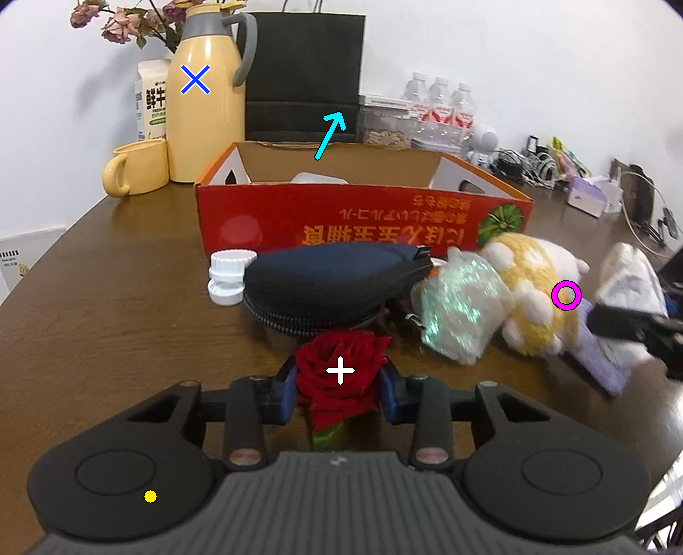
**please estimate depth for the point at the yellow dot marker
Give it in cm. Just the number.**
4.1

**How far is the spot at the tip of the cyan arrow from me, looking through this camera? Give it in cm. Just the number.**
57.8

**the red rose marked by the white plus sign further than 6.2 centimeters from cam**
Yes

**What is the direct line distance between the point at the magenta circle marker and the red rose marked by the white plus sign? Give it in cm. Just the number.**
16.1

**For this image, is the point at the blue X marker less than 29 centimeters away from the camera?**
No

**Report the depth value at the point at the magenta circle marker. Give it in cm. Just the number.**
17.5

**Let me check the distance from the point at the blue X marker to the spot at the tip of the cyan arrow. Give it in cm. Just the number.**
29.9

